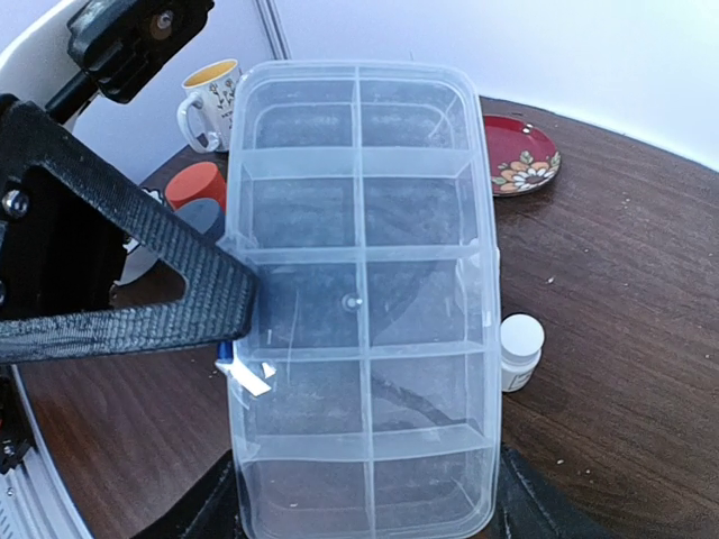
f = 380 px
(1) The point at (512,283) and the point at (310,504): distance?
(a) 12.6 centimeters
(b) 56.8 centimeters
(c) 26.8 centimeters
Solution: (c)
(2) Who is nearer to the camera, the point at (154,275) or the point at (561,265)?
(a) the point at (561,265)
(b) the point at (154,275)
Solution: (a)
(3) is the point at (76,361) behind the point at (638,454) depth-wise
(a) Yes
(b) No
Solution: (a)
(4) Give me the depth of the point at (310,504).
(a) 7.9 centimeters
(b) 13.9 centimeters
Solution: (a)
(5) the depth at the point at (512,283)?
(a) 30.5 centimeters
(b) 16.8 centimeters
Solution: (a)
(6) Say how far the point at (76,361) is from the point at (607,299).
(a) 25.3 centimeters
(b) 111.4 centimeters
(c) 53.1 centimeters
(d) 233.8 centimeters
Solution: (c)
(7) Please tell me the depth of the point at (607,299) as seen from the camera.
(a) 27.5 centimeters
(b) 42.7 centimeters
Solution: (a)
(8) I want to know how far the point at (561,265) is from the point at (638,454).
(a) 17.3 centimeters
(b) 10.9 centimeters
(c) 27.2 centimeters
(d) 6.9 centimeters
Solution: (a)
